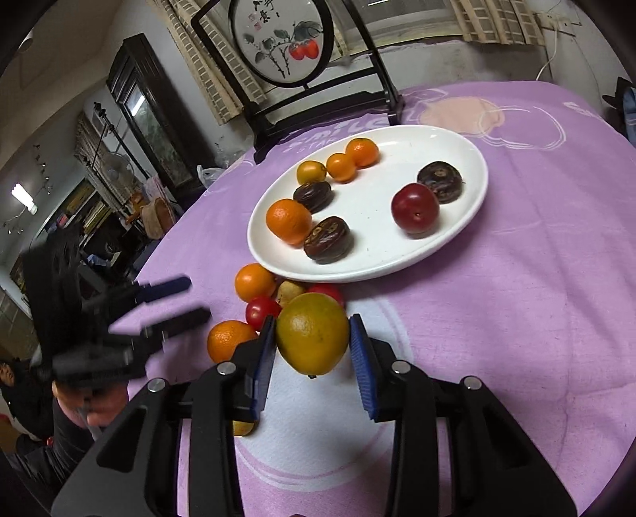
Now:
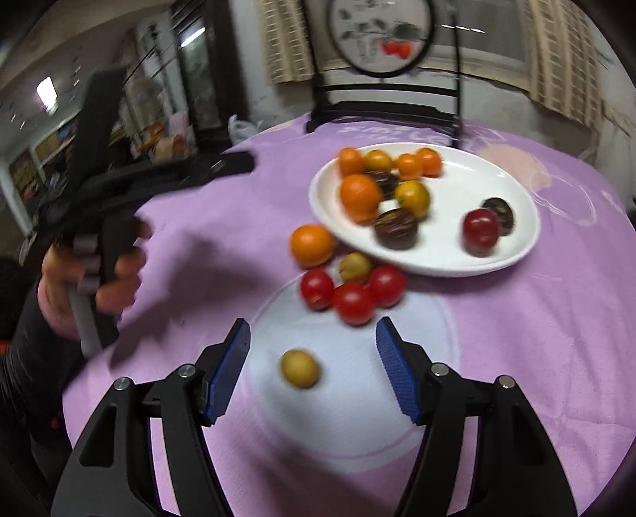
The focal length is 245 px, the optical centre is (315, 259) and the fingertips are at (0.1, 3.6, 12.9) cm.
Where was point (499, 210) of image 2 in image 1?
[438, 175]
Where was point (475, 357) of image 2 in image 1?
[431, 356]
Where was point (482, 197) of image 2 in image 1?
[420, 167]
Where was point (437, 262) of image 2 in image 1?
[375, 260]
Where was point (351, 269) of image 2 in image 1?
[287, 297]
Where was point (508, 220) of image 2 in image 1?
[453, 182]
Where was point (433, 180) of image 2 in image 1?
[369, 169]
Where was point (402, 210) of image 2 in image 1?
[329, 218]
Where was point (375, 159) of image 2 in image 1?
[304, 172]
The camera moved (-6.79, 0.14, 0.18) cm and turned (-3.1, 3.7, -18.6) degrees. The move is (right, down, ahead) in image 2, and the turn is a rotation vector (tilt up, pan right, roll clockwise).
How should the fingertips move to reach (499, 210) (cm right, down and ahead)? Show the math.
Same point in image 1: (438, 175)
Lens distortion: too large to triangulate
Depth by eye ≈ 19.0 cm
Right of the camera ≈ 18.4 cm
Down from the camera ≈ -5.0 cm
From the fingertips = (right, down, depth) - fingertips = (18.4, -5.0, 19.0) - (0.1, 3.6, 12.9) = (18.3, -8.6, 6.1) cm
Would closing now pinch that exact spot? no
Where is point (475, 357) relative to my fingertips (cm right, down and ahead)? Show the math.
Same point in image 1: (431, 356)
Lens distortion: too large to triangulate
Depth by eye ≈ 13.1 cm
Right of the camera ≈ 10.9 cm
Down from the camera ≈ 6.7 cm
From the fingertips = (right, down, depth) - fingertips = (10.9, 6.7, 13.1) - (0.1, 3.6, 12.9) = (10.8, 3.1, 0.2) cm
Would closing now pinch that exact spot? no
